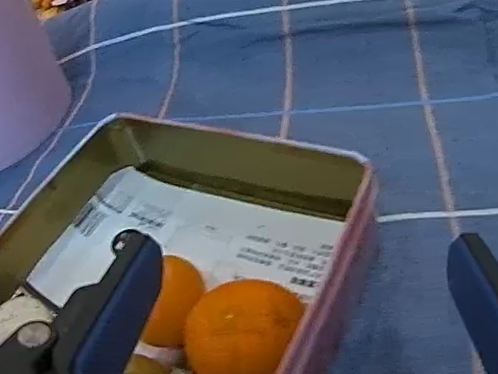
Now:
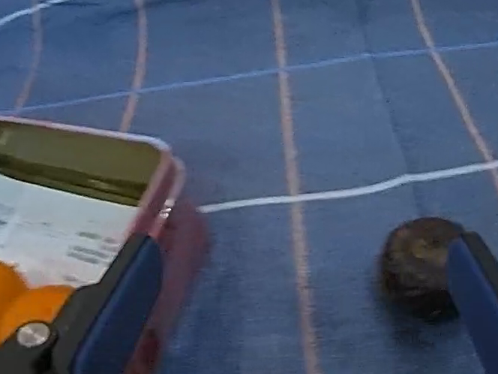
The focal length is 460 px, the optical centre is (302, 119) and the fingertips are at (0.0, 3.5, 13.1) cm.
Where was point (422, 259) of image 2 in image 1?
out of view
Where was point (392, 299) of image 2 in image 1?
out of view
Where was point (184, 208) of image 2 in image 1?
[371, 218]
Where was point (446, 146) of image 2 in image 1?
out of view
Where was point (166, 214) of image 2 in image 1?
[363, 223]
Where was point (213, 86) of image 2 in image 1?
[363, 113]
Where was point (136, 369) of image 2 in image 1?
[323, 359]
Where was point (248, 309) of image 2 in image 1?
[419, 306]
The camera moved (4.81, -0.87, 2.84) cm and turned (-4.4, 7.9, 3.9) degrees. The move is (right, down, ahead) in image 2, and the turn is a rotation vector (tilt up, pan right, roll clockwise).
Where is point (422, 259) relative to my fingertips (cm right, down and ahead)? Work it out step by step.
In image 1: out of view, so can't triangulate
Estimated depth ≈ 14.3 cm
Right of the camera ≈ 3.9 cm
Down from the camera ≈ 4.6 cm
From the fingertips = (right, down, depth) - fingertips = (3.9, 4.6, 14.3) - (0.0, 3.5, 13.1) = (3.9, 1.1, 1.2) cm
Between the fingers? maybe
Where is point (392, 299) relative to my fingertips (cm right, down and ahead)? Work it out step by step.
In image 1: out of view, so can't triangulate
Estimated depth ≈ 14.3 cm
Right of the camera ≈ 3.0 cm
Down from the camera ≈ 6.0 cm
From the fingertips = (right, down, depth) - fingertips = (3.0, 6.0, 14.3) - (0.0, 3.5, 13.1) = (3.0, 2.5, 1.2) cm
Between the fingers? no
